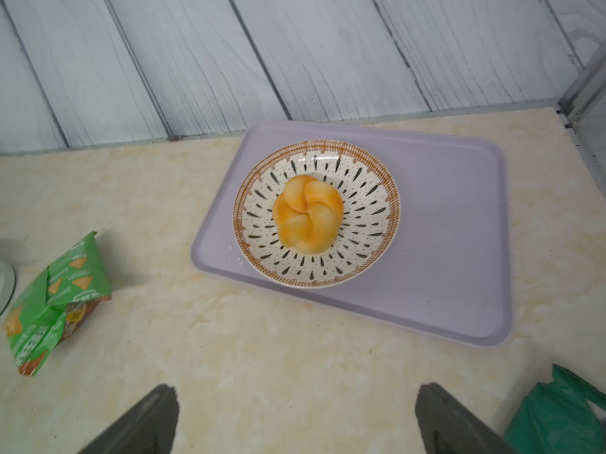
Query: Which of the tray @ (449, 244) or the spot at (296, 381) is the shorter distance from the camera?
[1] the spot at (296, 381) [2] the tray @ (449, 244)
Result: 1
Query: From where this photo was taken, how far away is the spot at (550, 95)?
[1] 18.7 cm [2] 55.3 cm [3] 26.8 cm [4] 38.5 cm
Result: 4
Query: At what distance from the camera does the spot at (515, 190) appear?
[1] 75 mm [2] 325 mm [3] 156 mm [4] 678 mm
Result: 2
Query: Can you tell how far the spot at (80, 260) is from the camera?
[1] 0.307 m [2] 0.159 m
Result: 1
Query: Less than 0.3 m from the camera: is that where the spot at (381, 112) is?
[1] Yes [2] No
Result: 2
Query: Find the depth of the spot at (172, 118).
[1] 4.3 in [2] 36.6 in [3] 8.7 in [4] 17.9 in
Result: 4
